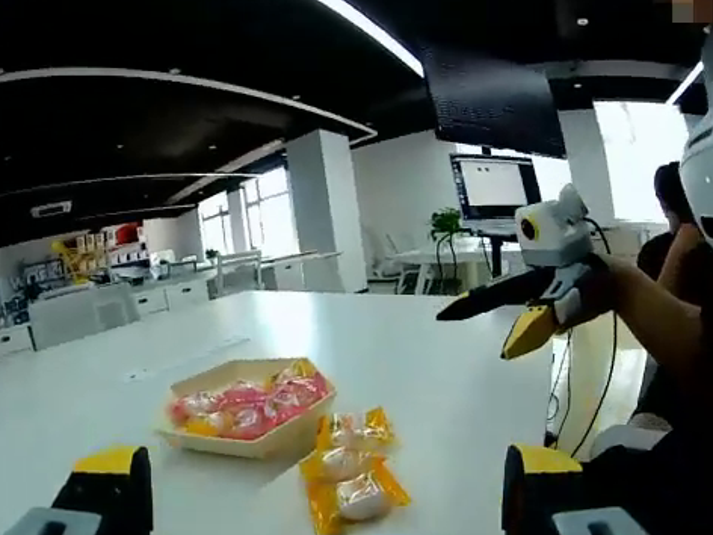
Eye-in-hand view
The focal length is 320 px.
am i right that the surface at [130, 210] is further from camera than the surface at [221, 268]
Yep

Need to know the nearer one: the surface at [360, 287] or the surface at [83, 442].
The surface at [83, 442]

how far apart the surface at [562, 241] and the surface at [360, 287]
14.4 feet

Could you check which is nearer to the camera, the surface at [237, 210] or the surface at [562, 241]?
The surface at [562, 241]

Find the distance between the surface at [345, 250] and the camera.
14.6 feet

